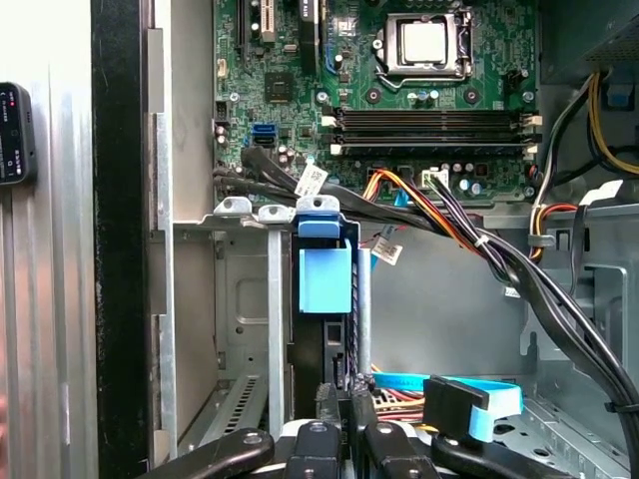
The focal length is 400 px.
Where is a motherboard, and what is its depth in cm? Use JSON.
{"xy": [417, 89], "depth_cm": 29.8}
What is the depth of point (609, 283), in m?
0.28
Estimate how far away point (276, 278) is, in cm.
16.2
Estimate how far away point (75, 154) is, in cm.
31.3
